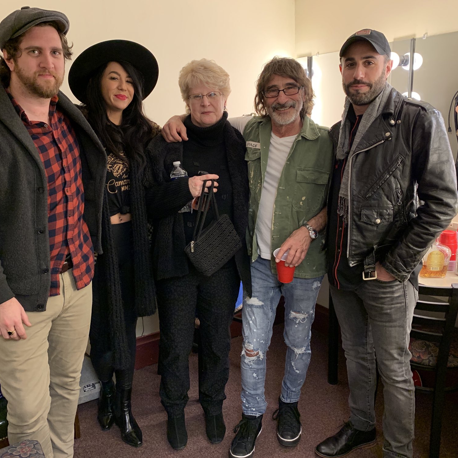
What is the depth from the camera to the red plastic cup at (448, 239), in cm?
187.4
